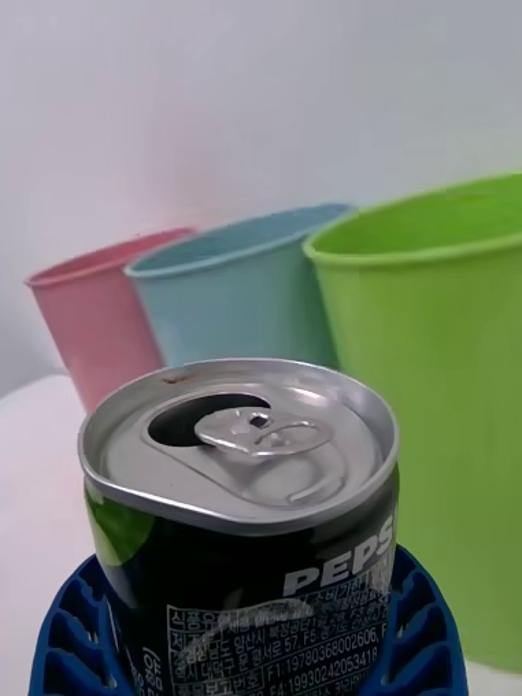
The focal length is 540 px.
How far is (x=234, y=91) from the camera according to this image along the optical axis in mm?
449

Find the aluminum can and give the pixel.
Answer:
(243, 545)

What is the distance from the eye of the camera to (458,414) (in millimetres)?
224

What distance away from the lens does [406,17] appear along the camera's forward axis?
33.9cm

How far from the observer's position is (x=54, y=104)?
24.73 inches

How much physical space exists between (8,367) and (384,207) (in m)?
1.024

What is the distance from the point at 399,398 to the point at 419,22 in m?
0.243

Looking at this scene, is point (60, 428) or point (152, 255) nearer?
point (152, 255)

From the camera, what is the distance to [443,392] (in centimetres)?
22.3

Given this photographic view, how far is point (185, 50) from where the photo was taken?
46.6 cm

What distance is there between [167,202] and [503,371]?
0.437 metres

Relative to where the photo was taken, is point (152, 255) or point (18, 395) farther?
point (18, 395)

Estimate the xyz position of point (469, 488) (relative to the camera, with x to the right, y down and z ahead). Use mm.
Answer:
(92, 62, 237)

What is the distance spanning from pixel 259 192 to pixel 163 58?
15.1 cm

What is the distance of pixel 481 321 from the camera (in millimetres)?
201

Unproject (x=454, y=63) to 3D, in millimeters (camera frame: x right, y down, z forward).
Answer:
(116, -170, 331)

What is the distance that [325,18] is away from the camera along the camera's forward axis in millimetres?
373

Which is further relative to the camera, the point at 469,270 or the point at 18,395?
the point at 18,395
